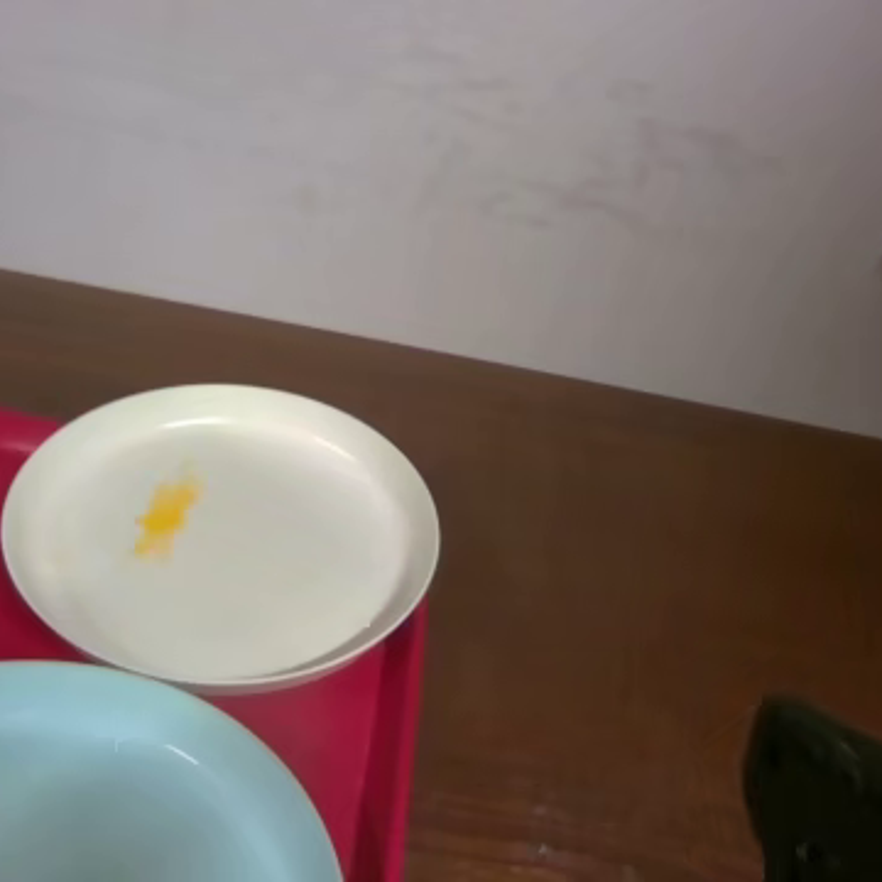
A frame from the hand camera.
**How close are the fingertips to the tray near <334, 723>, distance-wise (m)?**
0.212m.

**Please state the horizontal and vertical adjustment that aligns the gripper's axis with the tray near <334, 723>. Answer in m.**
0.012m to the left, then 0.147m down.

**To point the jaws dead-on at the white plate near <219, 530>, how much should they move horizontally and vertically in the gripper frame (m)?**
0.068m to the left, then 0.119m down.

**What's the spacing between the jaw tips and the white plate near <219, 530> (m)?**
0.278m.

